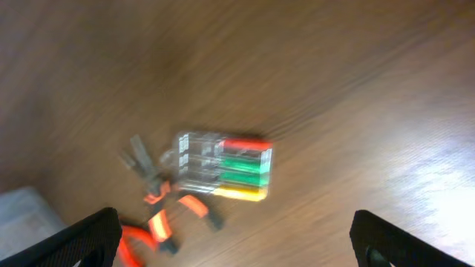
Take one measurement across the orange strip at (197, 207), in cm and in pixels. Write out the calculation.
Real size ~ 3.7 cm
Endpoints: (184, 196), (206, 214)
Apparent size = sqrt((206 - 184)**2 + (214 - 196)**2) = 28 px
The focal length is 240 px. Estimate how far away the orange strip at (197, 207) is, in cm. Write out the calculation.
Distance from the camera = focal length * real size / apparent size = 240 * 3.7 / 28 = 31.7 cm
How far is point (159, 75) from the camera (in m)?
0.295
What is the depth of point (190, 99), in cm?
29.2
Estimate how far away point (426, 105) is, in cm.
24.0
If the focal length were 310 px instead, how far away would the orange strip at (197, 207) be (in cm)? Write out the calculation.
Distance from the camera = focal length * real size / apparent size = 310 * 3.7 / 28 = 41.0 cm
